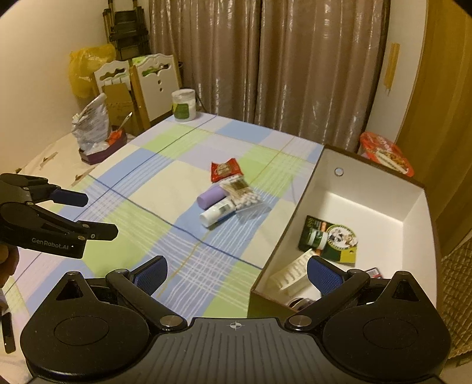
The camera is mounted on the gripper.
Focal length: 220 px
The 3D distance between the lilac cylinder @ (210, 196) and the green label @ (183, 105) comes to sixteen inches.
Comparing how far the white tube @ (217, 212) and the red snack packet @ (225, 170) are from the camera, the farther is the red snack packet.
The true length of the white tube @ (217, 212), not its pixel size, is three inches.
Relative to the camera, the green card @ (330, 238) sits at a depth of fifteen inches.
When the green label @ (183, 105) and the red noodle bowl @ (385, 152) are compared by camera distance, the farther is the green label.
The red noodle bowl @ (385, 152) lies at a distance from the green card @ (330, 238) of about eleven inches.
The depth of the brown box @ (376, 209) is seventeen inches.
